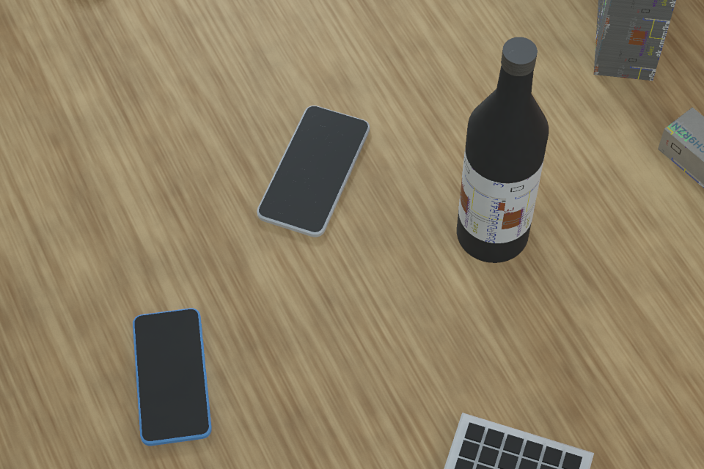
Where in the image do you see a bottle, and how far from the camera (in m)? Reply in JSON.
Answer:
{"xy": [503, 161], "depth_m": 1.263}

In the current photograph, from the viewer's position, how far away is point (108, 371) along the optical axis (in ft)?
4.465

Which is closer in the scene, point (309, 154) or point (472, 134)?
point (472, 134)

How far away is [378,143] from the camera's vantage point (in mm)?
1501

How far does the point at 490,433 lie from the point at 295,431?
0.188m

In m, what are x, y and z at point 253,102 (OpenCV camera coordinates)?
(-0.110, -0.147, 1.531)

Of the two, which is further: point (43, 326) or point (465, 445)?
point (43, 326)

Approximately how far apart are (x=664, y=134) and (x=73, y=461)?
0.699 meters

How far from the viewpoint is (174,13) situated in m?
1.600

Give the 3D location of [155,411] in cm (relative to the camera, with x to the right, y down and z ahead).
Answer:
(-19.0, 17.2, 132.9)

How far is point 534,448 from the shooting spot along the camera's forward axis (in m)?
1.297

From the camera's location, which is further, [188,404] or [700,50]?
[700,50]

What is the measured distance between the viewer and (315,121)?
1.507 m

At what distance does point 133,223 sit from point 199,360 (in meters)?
0.183

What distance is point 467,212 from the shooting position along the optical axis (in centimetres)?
136.9

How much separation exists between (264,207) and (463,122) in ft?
0.804

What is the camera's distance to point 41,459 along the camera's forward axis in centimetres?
131.3

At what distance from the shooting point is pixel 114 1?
1610 millimetres
